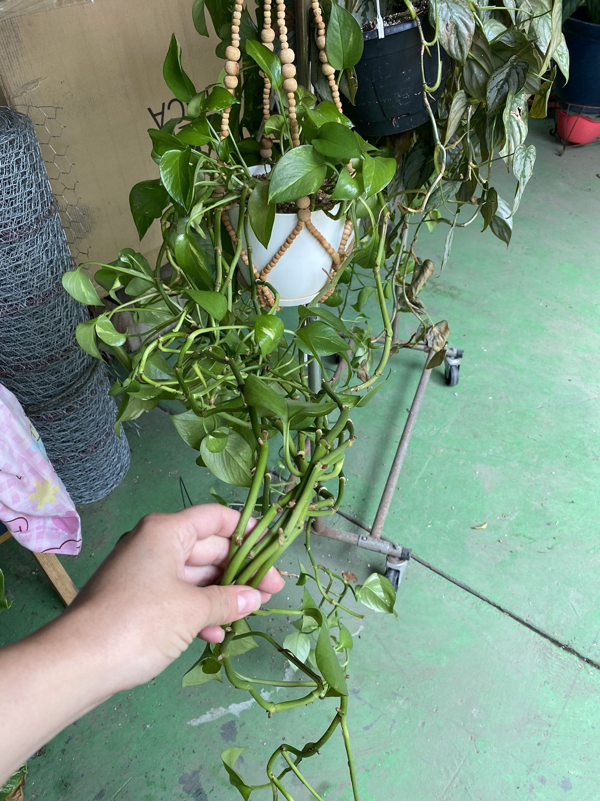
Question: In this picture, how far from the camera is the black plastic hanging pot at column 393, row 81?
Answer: Roughly 1.067 m.

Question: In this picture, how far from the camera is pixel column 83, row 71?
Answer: Roughly 1.397 m.

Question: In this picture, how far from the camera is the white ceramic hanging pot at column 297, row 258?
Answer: Roughly 1.029 m.

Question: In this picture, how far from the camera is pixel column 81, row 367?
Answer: Roughly 1.367 m.

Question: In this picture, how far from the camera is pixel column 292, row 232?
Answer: Roughly 1.003 m.

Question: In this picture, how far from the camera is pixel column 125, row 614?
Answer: Roughly 0.756 m.

